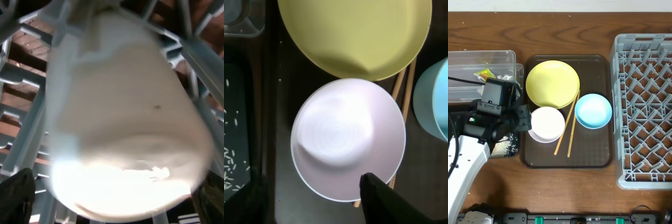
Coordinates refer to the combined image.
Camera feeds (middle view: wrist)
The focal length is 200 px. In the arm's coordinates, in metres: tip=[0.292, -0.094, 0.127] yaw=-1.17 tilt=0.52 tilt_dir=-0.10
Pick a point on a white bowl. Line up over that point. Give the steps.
White bowl: pixel (348, 138)
Spot straight below the gripper: (280, 141)
Gap right in the picture ~ 0.079 m
Gap up in the picture ~ 0.002 m
Picture right, in the arm's axes = (cos(yaw), sin(yaw)) = (cos(-1.17), sin(-1.17)) = (0.390, -0.921)
Picture up, in the arm's axes = (-sin(yaw), cos(yaw)) = (0.921, 0.390)
Move = gap right * picture right + gap up * picture up = 0.079 * (0.390, -0.921) + 0.002 * (0.921, 0.390) = (0.033, -0.072) m
Target = tip + move = (0.292, -0.094) + (0.033, -0.072) = (0.325, -0.166) m
Length of the move = sqrt(0.033**2 + (-0.072)**2) = 0.079 m
Lined up before the move (within 0.02 m)? 0.079 >= 0.02, so no
